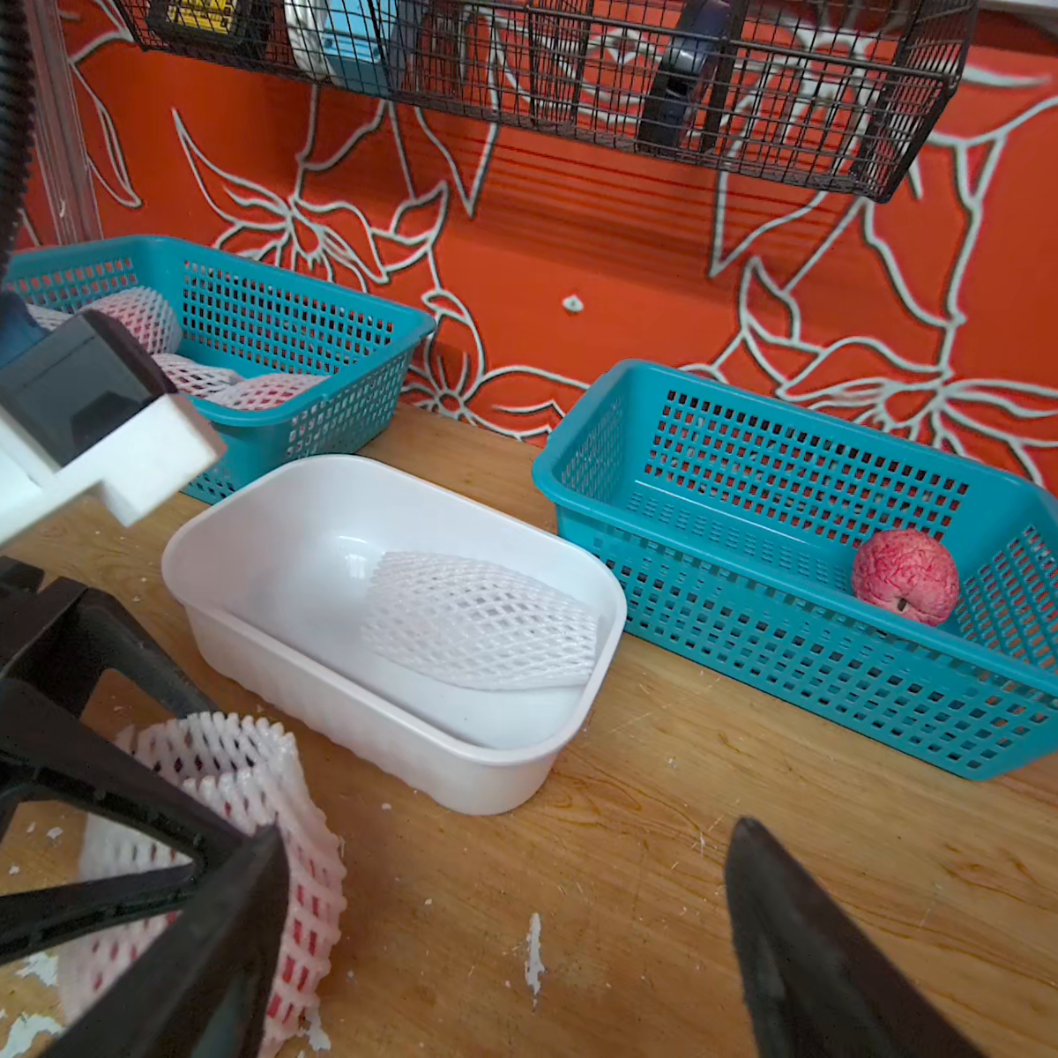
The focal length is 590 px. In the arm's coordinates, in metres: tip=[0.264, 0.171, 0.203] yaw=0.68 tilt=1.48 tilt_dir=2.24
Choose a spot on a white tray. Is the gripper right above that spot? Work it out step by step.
White tray: at (273, 560)
Spot straight below the gripper: below the picture
Gap right in the picture ≈ -0.144 m
Gap up in the picture ≈ 0.275 m
Picture right, in the arm's axes = (cos(yaw), sin(yaw)) = (cos(0.68), sin(0.68)) = (0.778, 0.629)
Picture up, in the arm's axes = (-sin(yaw), cos(yaw)) = (-0.629, 0.778)
Move = gap right × picture right + gap up × picture up = -0.144 × (0.778, 0.629) + 0.275 × (-0.629, 0.778) = (-0.285, 0.123) m
New position = tip + move = (0.264, 0.171) + (-0.285, 0.123) = (-0.021, 0.294) m
Length of the move = √((-0.285)² + 0.123²) = 0.310 m
Lined up (within 0.02 m)? 0.310 ≥ 0.02, so no
